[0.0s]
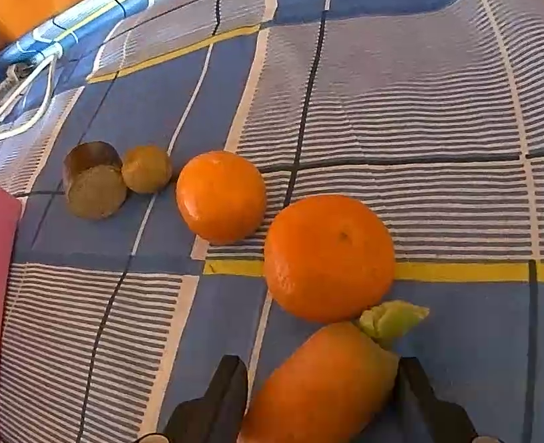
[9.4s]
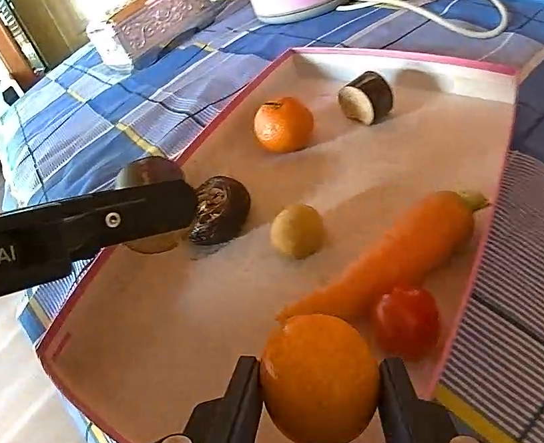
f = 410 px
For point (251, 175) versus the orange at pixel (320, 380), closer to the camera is the orange at pixel (320, 380).
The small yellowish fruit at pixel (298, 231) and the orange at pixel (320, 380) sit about 10.9 cm from each other.
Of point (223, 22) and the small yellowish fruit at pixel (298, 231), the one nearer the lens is the small yellowish fruit at pixel (298, 231).
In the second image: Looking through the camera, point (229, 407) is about 8.9 cm away.
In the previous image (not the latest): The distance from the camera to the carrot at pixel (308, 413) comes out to 9.8 cm.
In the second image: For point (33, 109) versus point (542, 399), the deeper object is point (33, 109).
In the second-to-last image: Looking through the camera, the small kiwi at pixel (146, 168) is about 19.2 cm away.
